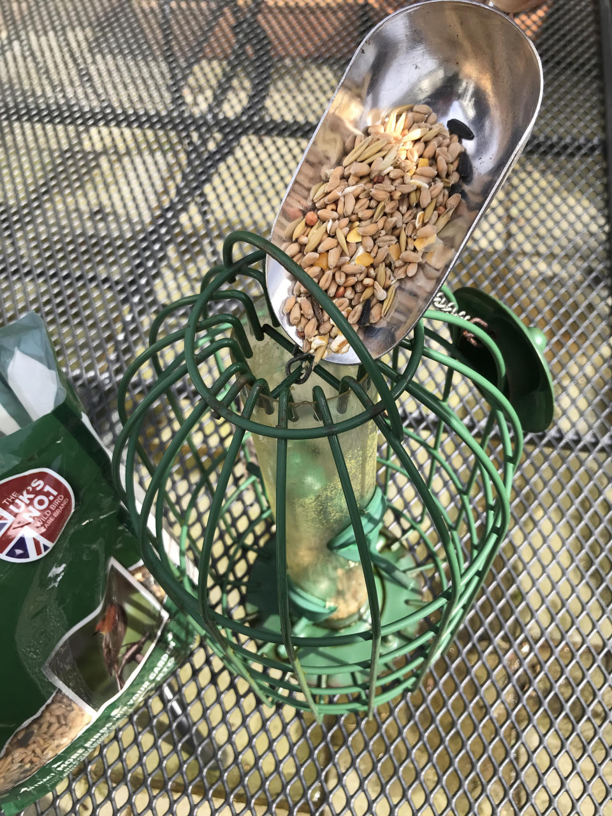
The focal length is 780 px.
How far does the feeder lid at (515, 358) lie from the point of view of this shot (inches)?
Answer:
15.8 inches from the camera.
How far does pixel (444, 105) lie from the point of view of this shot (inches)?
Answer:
13.9 inches from the camera.
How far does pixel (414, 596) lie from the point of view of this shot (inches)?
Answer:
19.3 inches from the camera.
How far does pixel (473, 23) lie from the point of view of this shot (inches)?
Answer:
13.1 inches from the camera.
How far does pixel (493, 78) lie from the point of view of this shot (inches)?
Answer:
13.3 inches from the camera.
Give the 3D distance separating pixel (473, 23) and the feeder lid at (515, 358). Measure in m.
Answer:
It's about 0.159 meters.
